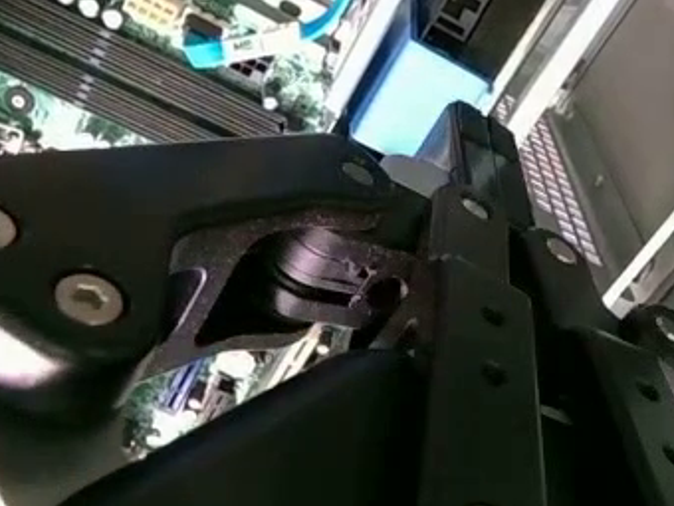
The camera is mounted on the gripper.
[request] How far apart are the spot at pixel (667, 191) and the spot at pixel (4, 62) in real space, point to point?
[reply] 25 cm
[request] Give me the depth of the spot at pixel (605, 38).
[reply] 31 cm
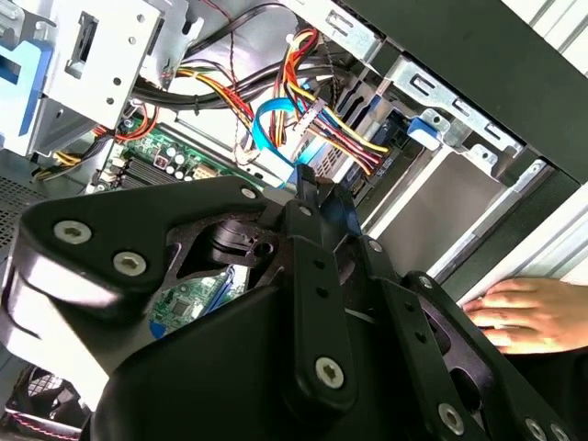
[request] How far apart are the spot at pixel (50, 175) and the spot at pixel (342, 361) in real space, point to point?
[reply] 34 cm
[request] Give me the depth of the spot at pixel (229, 295).
[reply] 42 cm
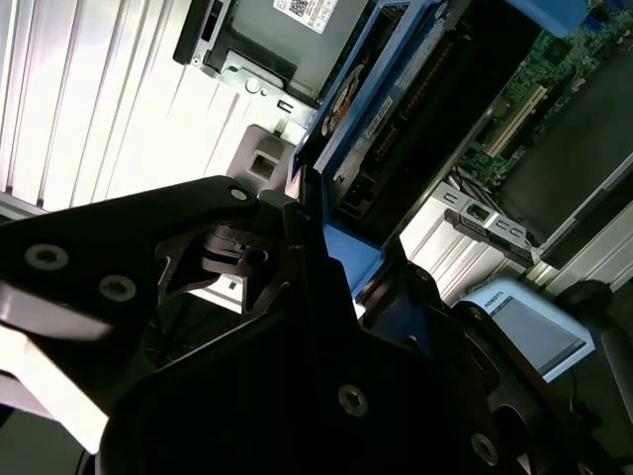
[request] How far apart are the spot at pixel (353, 219) and the spot at pixel (75, 212) in real space, point to point?
[reply] 9 cm
[request] Give me the depth of the spot at pixel (149, 47).
[reply] 42 cm
